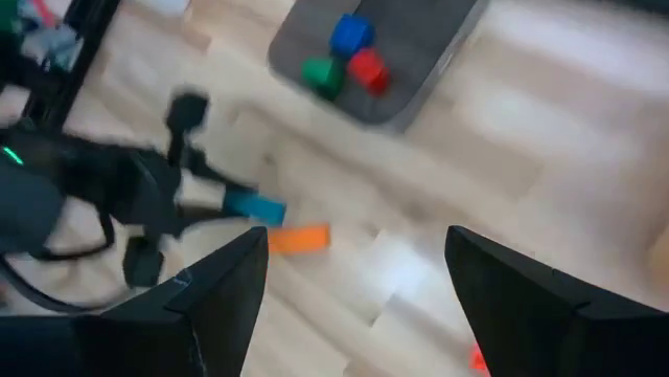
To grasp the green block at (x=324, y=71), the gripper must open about 45 mm.
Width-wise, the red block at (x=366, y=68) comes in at 30 mm.
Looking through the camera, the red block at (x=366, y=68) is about 326 mm away.
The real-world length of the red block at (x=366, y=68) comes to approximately 46 mm.
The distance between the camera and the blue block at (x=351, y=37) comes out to 346 mm.
